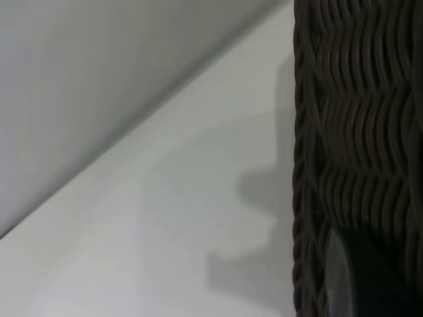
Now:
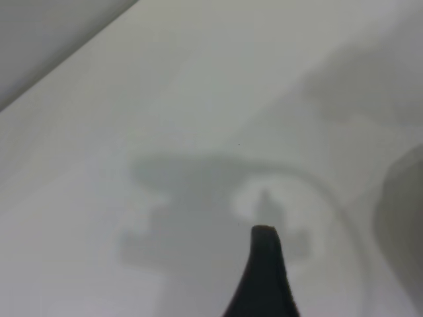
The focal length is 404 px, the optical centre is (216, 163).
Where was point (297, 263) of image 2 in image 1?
out of view
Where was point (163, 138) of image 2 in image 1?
[222, 216]
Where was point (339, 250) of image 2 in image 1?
out of view
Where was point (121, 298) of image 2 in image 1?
out of view
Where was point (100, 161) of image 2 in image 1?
[153, 240]
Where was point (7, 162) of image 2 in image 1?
[63, 236]
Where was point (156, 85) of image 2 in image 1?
[216, 155]
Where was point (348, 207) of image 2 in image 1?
out of view
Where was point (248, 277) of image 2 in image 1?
on the gripper
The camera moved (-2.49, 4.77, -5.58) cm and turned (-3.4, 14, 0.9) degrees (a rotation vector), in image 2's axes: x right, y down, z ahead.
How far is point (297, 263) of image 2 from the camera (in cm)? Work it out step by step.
In image 1: out of view, so can't triangulate
Depth ≈ 36.7 cm
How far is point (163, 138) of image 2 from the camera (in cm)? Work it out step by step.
In image 1: (222, 216)
Lens distortion: small
Without the rotation = (222, 216) rotated by (3.4, -14, -0.9) degrees = (123, 193)
Shift in y = 193 − 138 = 55 px
Pixels from centre = 193 − 163 = 30 px
Depth = (focal length × move down − pixels from centre × move ahead) / shift = (404 × 4.77 − 30 × (-5.58)) / 55 = (1927.08 − (-167.4)) / 55 = 2094.48 / 55 = 38.1 cm
